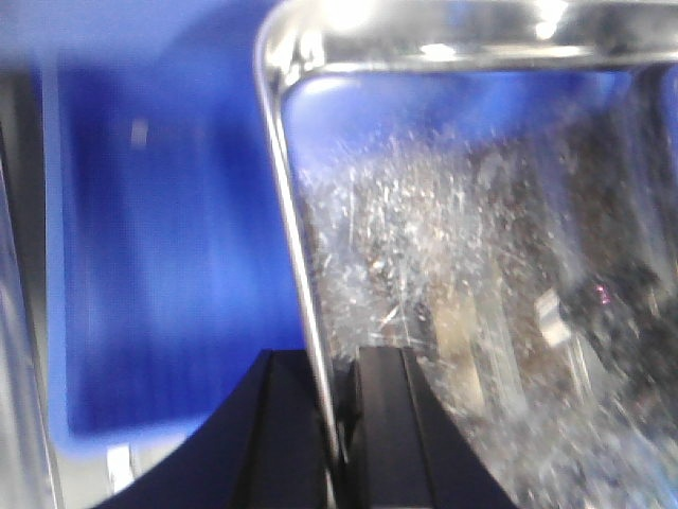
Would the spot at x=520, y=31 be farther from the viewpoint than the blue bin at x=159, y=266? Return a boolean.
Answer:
false
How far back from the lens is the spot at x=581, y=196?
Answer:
7.9 inches
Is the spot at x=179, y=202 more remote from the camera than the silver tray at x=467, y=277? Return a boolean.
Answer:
true
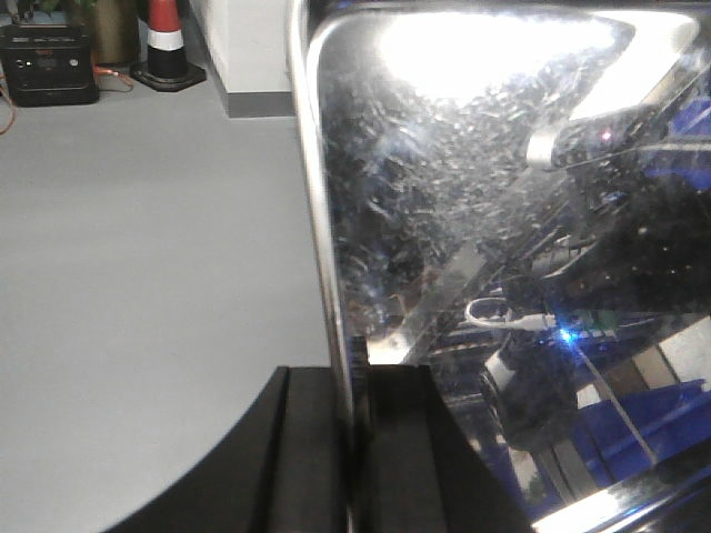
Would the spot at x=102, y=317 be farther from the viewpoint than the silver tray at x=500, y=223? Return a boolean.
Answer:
true
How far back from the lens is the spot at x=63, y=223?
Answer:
65.9 inches
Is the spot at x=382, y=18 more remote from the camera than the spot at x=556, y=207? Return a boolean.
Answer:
false
